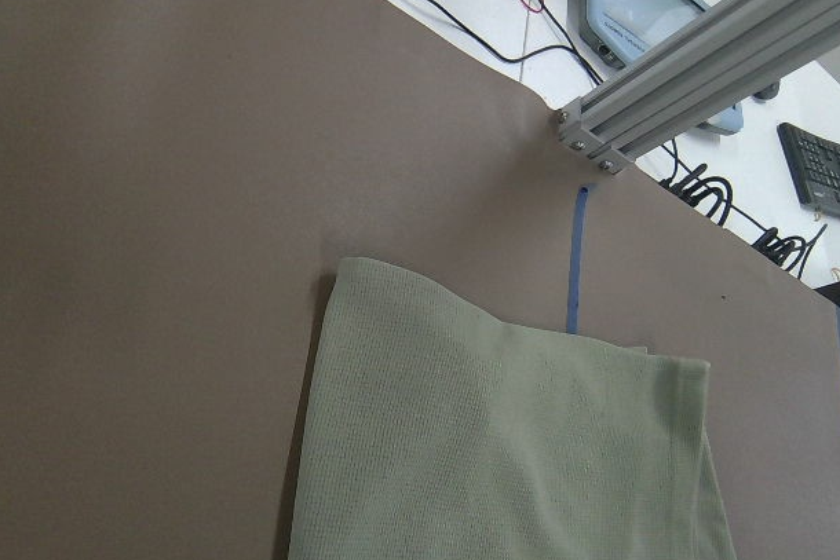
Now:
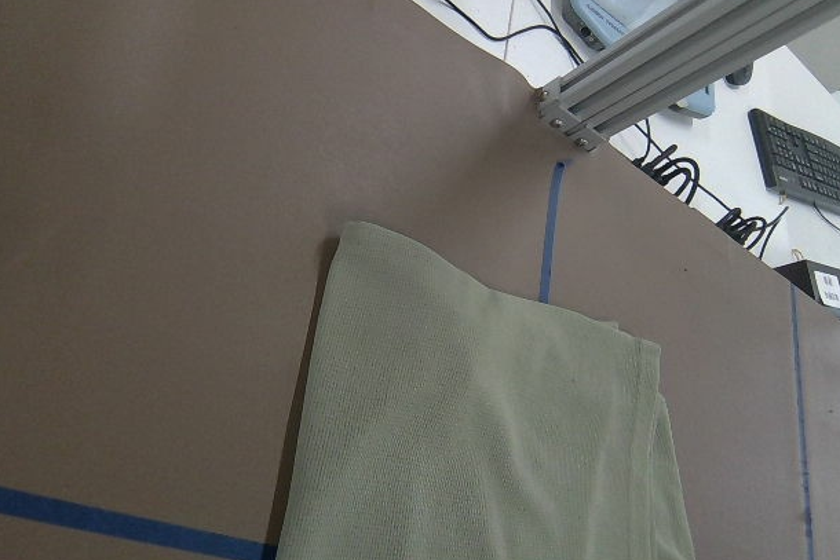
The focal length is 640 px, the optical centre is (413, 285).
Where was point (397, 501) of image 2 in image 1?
out of view
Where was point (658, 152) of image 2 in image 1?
[686, 171]
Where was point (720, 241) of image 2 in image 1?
[758, 263]
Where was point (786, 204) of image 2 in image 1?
[824, 221]
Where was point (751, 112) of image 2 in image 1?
[780, 126]
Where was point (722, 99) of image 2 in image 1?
[749, 115]
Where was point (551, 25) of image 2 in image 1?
[568, 44]
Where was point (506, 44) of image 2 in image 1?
[521, 66]
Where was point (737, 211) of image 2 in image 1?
[774, 231]
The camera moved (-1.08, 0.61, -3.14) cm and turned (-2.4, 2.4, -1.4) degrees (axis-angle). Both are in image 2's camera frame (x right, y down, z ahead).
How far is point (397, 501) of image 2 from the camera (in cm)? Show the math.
In image 1: out of view, so can't triangulate
Depth by eye: about 36.7 cm
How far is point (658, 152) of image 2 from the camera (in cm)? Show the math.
In image 1: (686, 171)
Lens distortion: small
Without the rotation = (686, 171) rotated by (2.4, -2.4, 1.4) degrees = (660, 152)
Shift in x = 660 - 658 = 2 px, too small to triangulate
Depth by eye: about 84.5 cm
